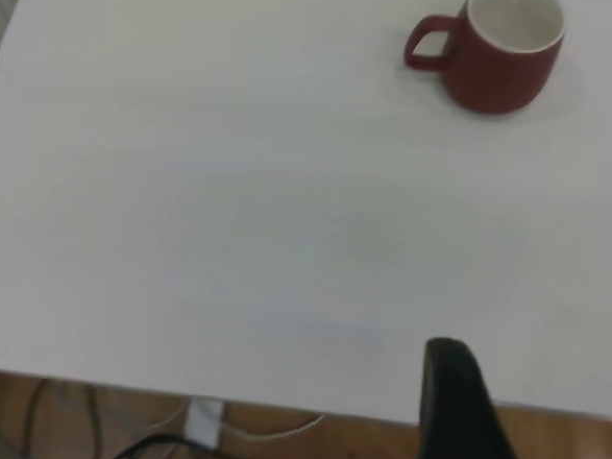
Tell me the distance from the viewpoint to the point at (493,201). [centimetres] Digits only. 54.1
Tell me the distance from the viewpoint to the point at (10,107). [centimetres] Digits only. 57.6
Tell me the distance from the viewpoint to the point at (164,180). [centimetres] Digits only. 54.9
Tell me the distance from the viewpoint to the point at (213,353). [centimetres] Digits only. 49.6
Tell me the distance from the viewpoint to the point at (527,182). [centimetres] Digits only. 54.8
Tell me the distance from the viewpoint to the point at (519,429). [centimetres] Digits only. 141.7
